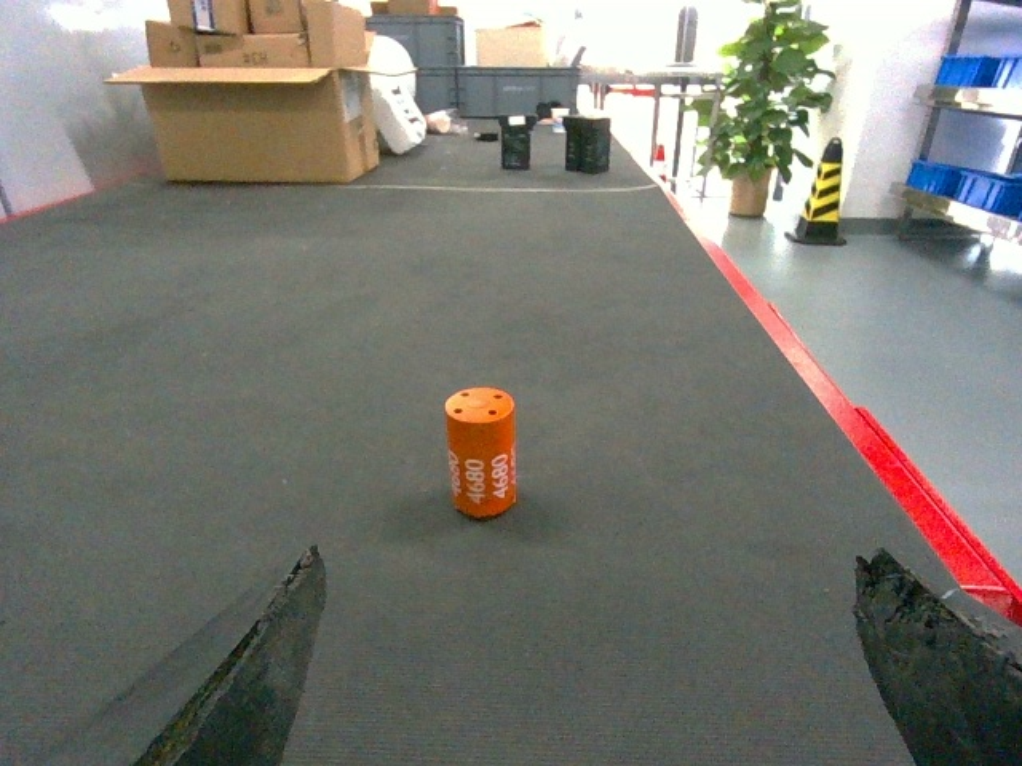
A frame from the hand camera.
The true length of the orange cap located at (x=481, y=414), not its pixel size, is 8.6 cm.
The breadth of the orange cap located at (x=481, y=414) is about 4.3 cm.
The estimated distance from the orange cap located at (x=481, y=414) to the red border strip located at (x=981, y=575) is 32.3 cm.
